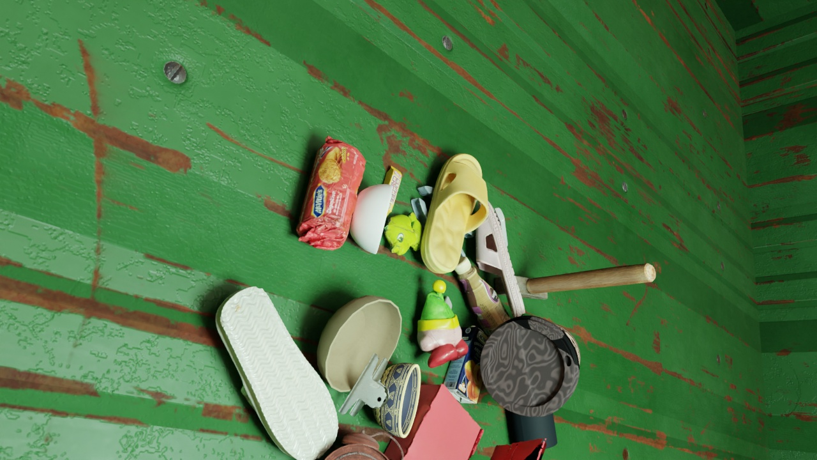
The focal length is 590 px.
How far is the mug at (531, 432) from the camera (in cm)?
117.3
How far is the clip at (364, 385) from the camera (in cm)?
87.7
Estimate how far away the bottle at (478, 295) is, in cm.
112.5
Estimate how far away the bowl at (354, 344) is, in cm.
87.8
